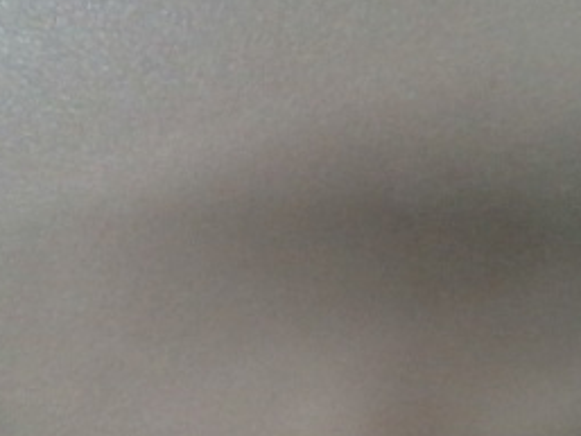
Say how far pixel 243,195 is from pixel 270,93.
A. 1.6 cm B. 3.3 cm
Answer: A.
How far is pixel 270,93 from me, looking through this camera?
A. 19.6 cm B. 13.7 cm
Answer: B.
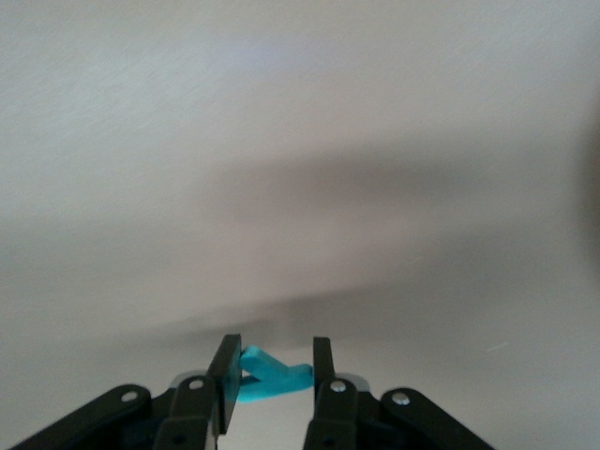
Say how far pixel 461,113 is from pixel 465,278.
A. 8.9 cm B. 17.4 cm C. 12.4 cm D. 24.3 cm
Answer: A.
How far is pixel 540,117 from me, looking through this camera?
A. 87.0 cm B. 18.1 cm C. 39.7 cm
Answer: B.
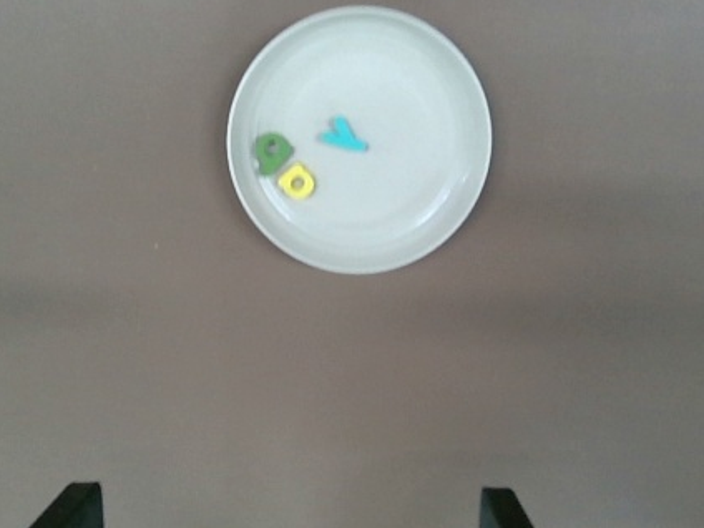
Say how far pixel 304,259 is from pixel 640,5.
A. 7.4 cm B. 31.6 cm C. 15.3 cm D. 65.4 cm
Answer: B.
How far is pixel 304,259 from me, looking through this camera?
A. 17.9 cm B. 30.3 cm C. 51.1 cm
Answer: C.
